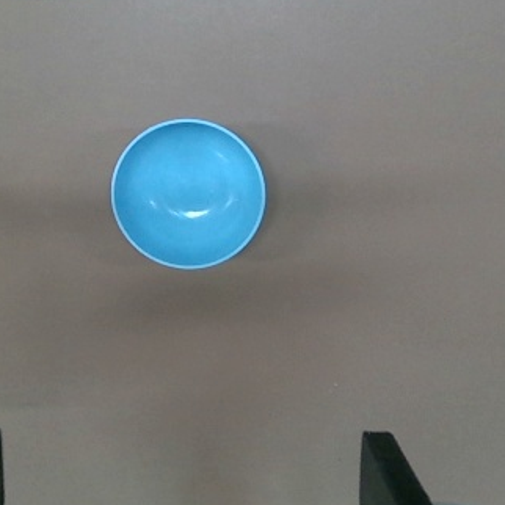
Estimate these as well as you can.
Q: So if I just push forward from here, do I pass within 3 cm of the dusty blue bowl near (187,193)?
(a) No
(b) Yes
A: (a) No
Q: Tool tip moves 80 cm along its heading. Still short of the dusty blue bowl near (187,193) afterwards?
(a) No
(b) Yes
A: (a) No
